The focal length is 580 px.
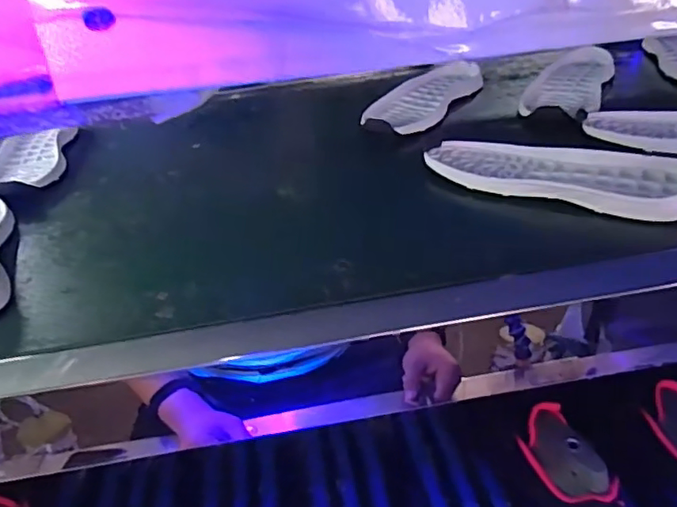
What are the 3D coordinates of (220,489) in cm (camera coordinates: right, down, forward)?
(-16.0, 32.2, 77.4)

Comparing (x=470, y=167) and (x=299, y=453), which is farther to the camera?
(x=299, y=453)

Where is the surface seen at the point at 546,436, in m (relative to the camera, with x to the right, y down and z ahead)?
(0.242, 0.213, 0.675)

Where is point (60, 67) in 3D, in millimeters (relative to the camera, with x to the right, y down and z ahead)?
(-61, -41, 125)

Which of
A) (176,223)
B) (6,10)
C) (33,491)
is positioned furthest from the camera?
(33,491)

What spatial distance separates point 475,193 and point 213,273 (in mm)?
280

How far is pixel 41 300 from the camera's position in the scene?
517mm

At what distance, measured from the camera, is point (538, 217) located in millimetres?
552

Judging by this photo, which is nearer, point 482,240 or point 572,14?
point 572,14

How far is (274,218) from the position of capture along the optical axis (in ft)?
2.039

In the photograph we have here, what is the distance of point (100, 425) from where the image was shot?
96.3 cm

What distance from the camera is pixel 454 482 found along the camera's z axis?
2.459 feet

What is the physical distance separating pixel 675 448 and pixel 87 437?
0.865 meters

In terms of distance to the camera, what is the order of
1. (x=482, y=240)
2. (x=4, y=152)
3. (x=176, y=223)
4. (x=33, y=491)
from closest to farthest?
(x=482, y=240) → (x=176, y=223) → (x=33, y=491) → (x=4, y=152)

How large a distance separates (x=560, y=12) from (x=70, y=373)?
15.82 inches

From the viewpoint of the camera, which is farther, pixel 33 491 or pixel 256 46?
pixel 33 491

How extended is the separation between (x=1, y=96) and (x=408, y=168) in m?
0.568

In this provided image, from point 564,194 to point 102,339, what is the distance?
447 millimetres

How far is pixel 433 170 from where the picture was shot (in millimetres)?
650

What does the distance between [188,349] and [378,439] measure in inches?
18.84

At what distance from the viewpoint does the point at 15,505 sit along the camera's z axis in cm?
67.1

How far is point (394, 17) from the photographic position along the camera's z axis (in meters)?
0.133

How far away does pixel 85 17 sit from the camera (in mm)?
121
